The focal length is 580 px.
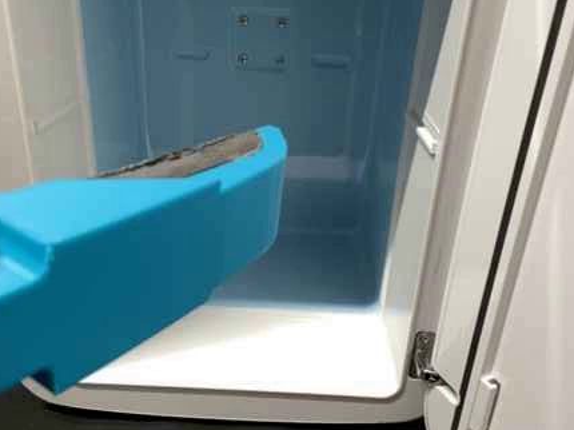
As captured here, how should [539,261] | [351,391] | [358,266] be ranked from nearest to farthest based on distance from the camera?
1. [539,261]
2. [351,391]
3. [358,266]

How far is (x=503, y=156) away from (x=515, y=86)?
0.107ft

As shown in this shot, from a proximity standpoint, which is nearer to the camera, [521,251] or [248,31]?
[521,251]

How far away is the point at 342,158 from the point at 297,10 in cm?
12.7

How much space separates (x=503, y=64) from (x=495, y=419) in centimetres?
17.8

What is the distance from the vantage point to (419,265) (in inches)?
13.03

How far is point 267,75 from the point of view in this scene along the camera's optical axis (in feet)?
1.52

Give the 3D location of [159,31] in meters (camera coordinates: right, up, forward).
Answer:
(-0.097, 0.140, 0.442)

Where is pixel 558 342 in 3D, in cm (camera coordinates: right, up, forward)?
(11.9, -5.6, 25.9)

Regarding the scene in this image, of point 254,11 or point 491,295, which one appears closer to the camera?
point 491,295

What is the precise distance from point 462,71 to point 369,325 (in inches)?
8.33

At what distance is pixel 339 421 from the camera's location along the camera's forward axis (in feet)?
1.23

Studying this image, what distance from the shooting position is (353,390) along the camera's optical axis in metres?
0.37

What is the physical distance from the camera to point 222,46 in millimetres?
450

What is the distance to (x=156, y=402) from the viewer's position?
1.222 feet

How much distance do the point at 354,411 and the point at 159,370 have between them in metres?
0.13

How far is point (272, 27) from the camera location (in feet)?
1.46

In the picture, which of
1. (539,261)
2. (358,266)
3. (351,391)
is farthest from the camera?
(358,266)

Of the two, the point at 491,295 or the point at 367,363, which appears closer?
the point at 491,295

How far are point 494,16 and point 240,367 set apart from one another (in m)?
0.26

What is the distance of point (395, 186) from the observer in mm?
389

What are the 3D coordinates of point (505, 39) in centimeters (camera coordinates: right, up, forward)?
(10.0, 8.0, 26.7)

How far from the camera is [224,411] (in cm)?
37.4
